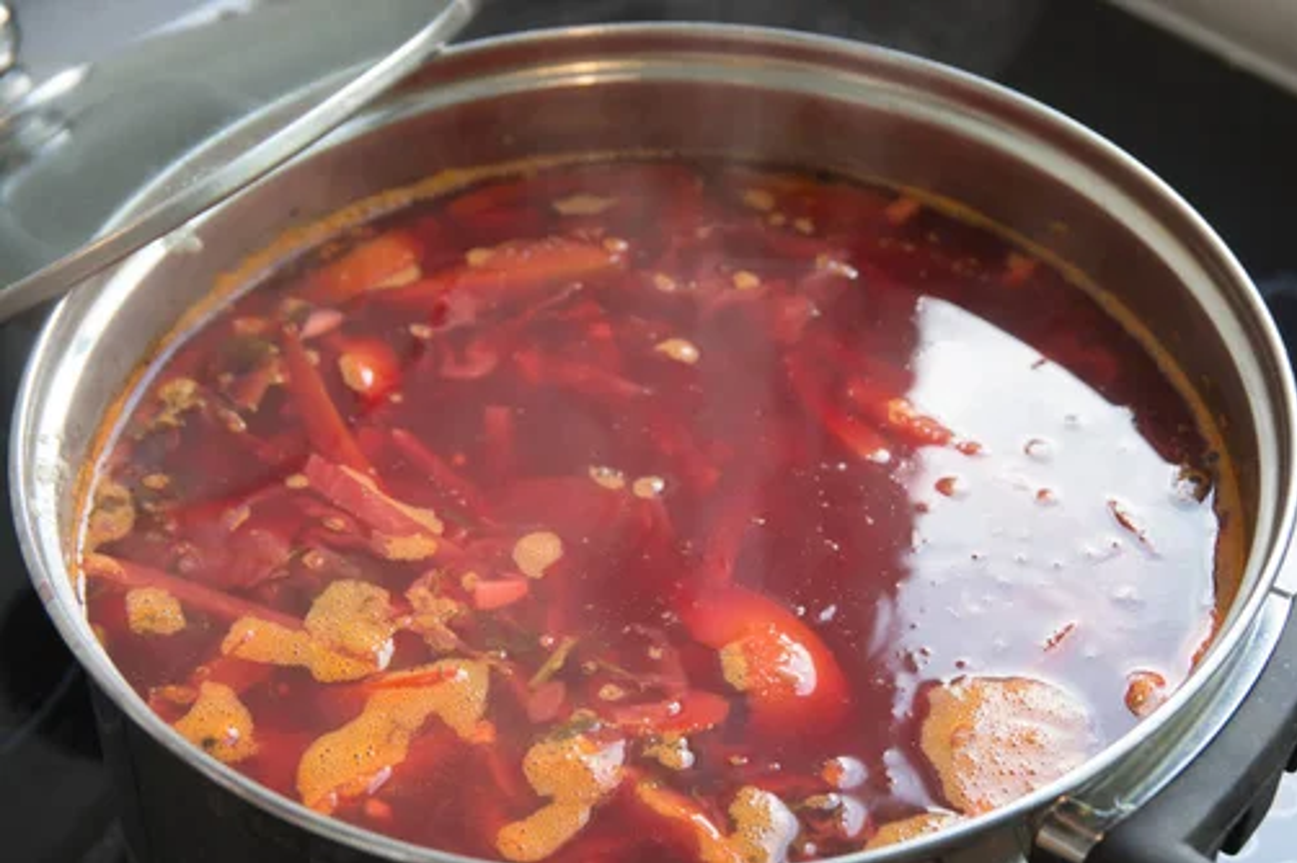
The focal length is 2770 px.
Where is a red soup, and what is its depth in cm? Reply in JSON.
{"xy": [654, 525], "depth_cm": 58.5}
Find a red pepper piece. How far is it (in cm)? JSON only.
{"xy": [771, 660], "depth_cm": 55.0}
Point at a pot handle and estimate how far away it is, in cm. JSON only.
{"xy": [1246, 773], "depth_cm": 48.3}
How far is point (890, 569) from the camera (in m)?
0.574
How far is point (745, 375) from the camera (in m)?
0.626
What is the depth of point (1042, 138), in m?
0.629
